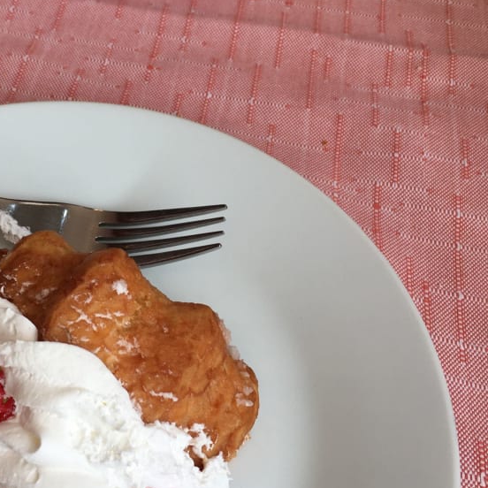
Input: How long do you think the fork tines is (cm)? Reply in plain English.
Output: The span of the fork tines along its longest direction is 4.5 centimetres.
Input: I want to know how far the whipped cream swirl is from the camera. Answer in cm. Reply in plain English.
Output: Judging by eye, the whipped cream swirl is 28.5 centimetres from the camera.
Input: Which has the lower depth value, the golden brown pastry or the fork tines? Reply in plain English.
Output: From the camera's viewpoint, the closer of the golden brown pastry and the fork tines is the golden brown pastry.
